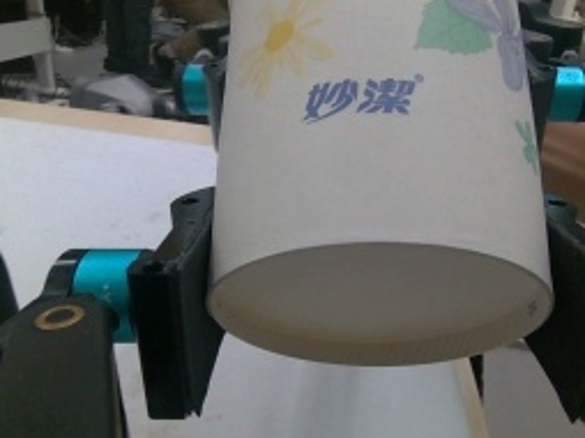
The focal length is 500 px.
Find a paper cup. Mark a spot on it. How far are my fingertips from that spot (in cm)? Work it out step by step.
Where the fingertips would meet: at (365, 252), depth ≈ 11.4 cm
Paper cup: at (381, 261), depth ≈ 7.2 cm
Ahead = object depth - fingertip depth = 7.2 - 11.4 = -4.2 cm
Right of the fingertips ≈ -0.1 cm
Down from the fingertips ≈ -0.1 cm
Straight-line distance = √(ahead² + right² + down²) = √((-4.2)² + (-0.1)² + (-0.1)²) = 4.2 cm
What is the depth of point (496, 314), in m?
0.08
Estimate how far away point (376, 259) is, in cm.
7.1
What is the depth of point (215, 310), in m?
0.09
